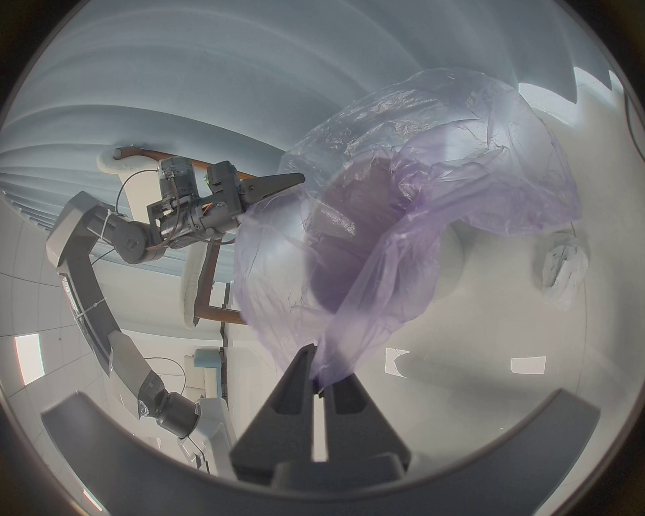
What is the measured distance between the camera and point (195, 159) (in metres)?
0.364

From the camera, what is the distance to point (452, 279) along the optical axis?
0.934 feet
